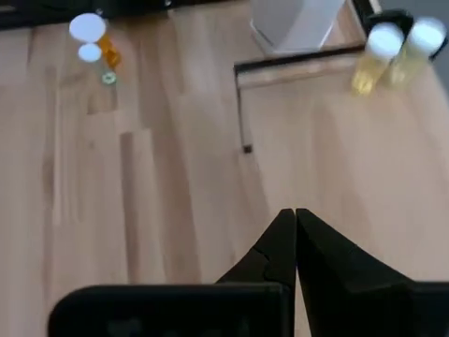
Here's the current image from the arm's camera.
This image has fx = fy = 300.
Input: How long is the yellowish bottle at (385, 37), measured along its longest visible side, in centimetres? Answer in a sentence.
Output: Measured along its longest side, the yellowish bottle at (385, 37) is about 6.7 cm.
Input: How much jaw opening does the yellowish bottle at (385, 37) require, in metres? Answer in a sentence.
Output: The true width of the yellowish bottle at (385, 37) is 0.023 m.
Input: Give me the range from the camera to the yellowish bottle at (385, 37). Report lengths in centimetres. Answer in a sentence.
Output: In this image, the depth of the yellowish bottle at (385, 37) is roughly 23.8 cm.
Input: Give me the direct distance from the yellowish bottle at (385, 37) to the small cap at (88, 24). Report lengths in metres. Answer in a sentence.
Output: The straight-line distance between the yellowish bottle at (385, 37) and the small cap at (88, 24) is 0.391 m.
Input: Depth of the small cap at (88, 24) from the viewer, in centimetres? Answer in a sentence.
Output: Looking through the camera, the small cap at (88, 24) is about 40.9 cm away.
